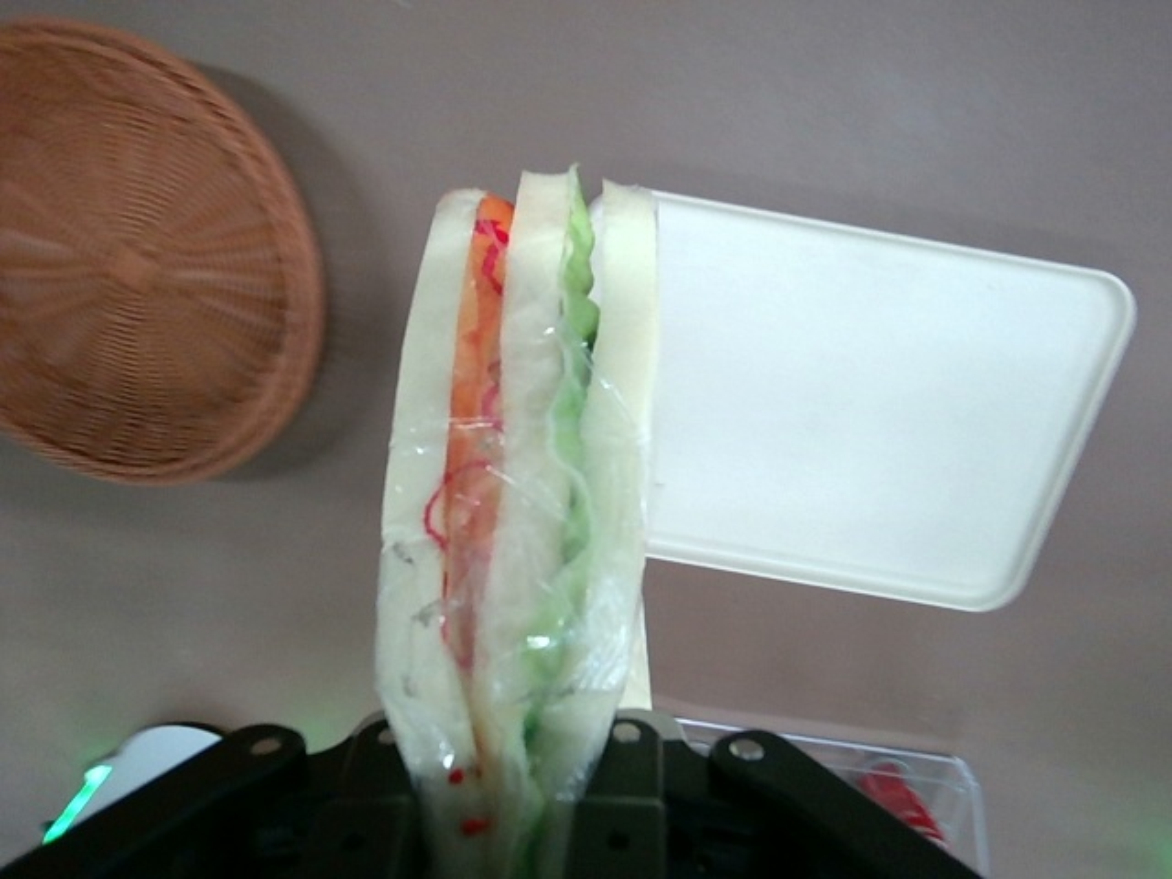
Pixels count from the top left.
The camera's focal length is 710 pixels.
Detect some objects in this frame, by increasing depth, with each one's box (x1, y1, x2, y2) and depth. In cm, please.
- brown wicker basket: [0, 20, 324, 483]; 50.3 cm
- white rectangular tray: [648, 194, 1134, 610]; 51.9 cm
- clear plastic container: [679, 720, 991, 877]; 62.3 cm

